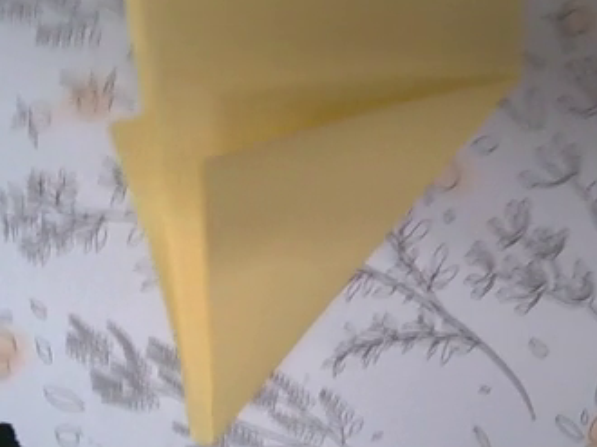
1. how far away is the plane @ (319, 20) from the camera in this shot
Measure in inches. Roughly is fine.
7 in
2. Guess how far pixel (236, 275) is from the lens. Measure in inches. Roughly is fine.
7 in
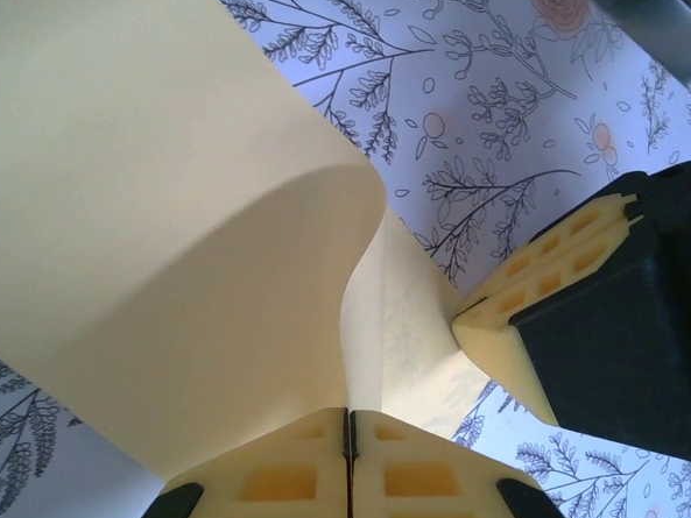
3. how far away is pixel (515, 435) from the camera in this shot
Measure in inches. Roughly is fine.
7 in
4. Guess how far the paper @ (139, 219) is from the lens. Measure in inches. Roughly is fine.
4 in
